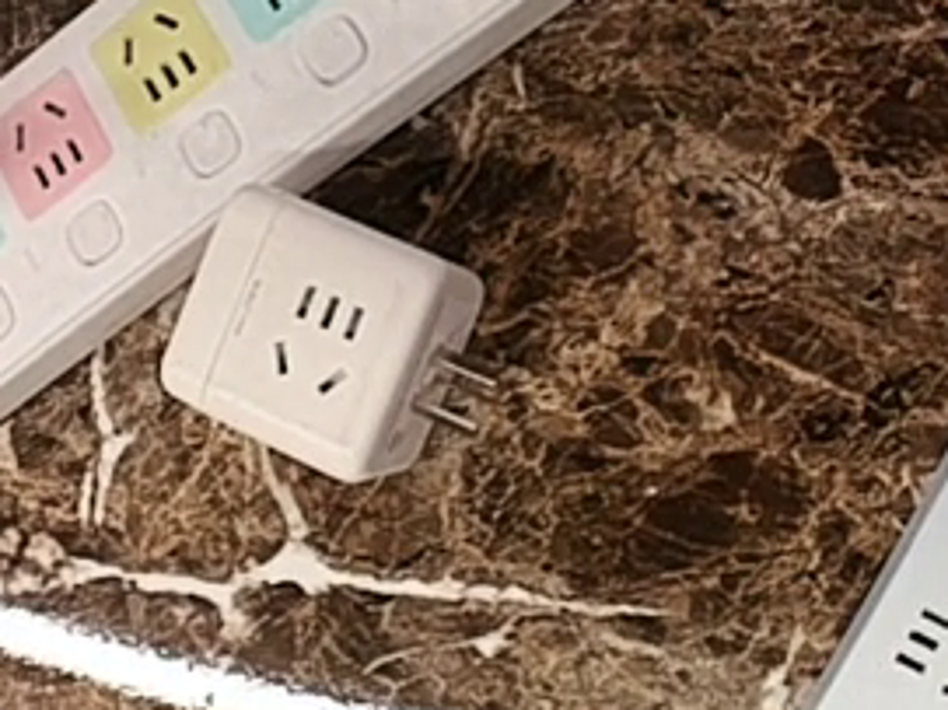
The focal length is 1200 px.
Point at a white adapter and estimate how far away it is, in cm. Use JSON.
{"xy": [323, 330], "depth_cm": 27.1}
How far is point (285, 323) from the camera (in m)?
0.273
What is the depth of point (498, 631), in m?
0.310
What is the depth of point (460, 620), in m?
0.312
